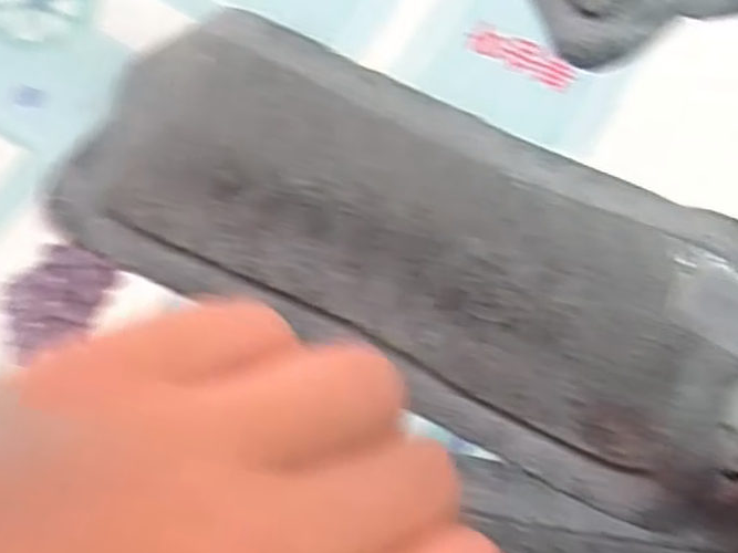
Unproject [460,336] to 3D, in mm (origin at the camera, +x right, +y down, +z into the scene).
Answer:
(28, 18, 259)

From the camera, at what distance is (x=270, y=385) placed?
148 millimetres

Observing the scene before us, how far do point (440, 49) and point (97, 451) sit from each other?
20.6 centimetres

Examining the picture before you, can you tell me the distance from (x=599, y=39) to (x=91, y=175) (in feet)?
0.588

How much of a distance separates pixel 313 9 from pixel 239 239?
0.300ft

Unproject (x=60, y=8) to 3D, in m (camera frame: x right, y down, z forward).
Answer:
(-0.110, -0.096, 0.310)

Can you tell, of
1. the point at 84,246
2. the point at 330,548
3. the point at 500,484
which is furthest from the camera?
the point at 84,246

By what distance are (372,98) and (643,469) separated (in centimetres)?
14.5

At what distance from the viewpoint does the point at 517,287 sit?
261 mm

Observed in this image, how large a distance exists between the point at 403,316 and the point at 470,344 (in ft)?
0.073

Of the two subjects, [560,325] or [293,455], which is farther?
[560,325]

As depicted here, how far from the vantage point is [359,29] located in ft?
0.989

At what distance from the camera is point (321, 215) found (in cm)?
27.6

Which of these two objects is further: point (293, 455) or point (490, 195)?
point (490, 195)

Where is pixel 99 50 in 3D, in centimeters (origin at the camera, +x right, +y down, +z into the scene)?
(-9.5, -8.0, 30.5)

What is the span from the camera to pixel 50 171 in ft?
0.958

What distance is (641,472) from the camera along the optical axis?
23.9cm

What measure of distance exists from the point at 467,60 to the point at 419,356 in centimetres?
10.8

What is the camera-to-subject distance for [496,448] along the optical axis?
0.251 m

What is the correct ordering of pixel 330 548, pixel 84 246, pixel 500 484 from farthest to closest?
pixel 84 246
pixel 500 484
pixel 330 548

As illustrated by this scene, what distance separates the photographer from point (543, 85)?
0.290 meters

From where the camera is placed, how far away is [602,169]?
0.279 meters

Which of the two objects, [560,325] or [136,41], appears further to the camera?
[136,41]
